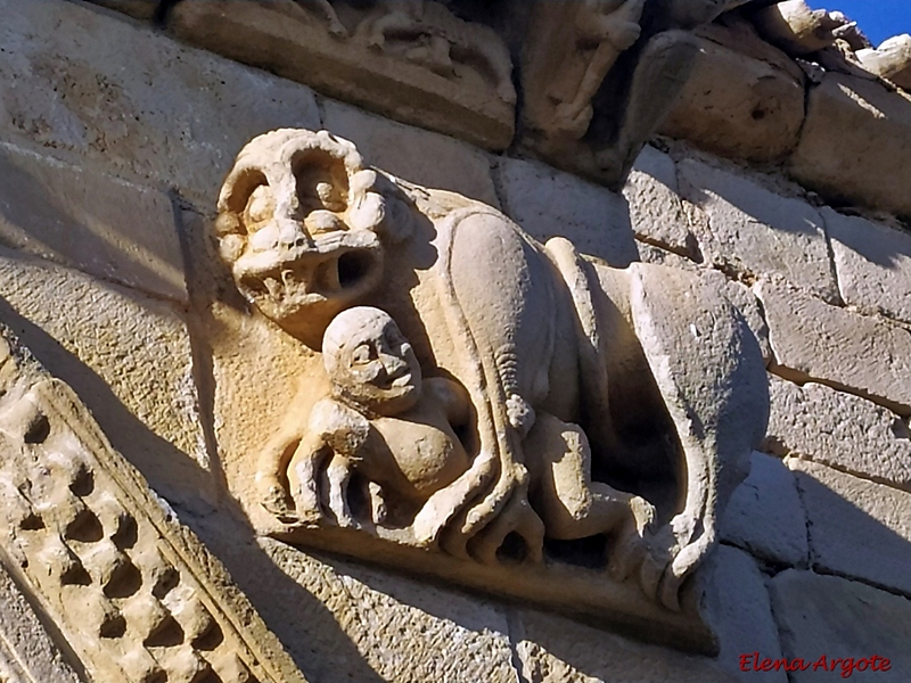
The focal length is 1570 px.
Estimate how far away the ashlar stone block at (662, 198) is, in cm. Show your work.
Endpoints: (648, 145), (680, 255)
Physical span ~ 27.4 cm
Apparent span = sqrt((680 - 648)**2 + (255 - 145)**2) = 115 px
Distance from the camera = focal length * physical span / apparent span = 1570 * 27.4 / 115 = 374.1 cm
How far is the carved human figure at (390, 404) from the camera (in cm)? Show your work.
Endpoints: (378, 308), (378, 524)
Physical span ~ 28.3 cm
Apparent span = 524 - 308 = 216 px
Distance from the camera = focal length * physical span / apparent span = 1570 * 28.3 / 216 = 205.7 cm
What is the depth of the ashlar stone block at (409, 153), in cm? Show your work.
Endpoints: (324, 125), (492, 180)
Physical span ~ 30.7 cm
Apparent span = sqrt((492 - 324)**2 + (180 - 125)**2) = 177 px
Distance from the camera = focal length * physical span / apparent span = 1570 * 30.7 / 177 = 272.3 cm
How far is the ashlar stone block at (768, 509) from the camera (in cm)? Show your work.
Endpoints: (764, 453), (764, 560)
Physical span ~ 21.5 cm
Apparent span = 560 - 453 = 107 px
Distance from the camera = focal length * physical span / apparent span = 1570 * 21.5 / 107 = 315.5 cm
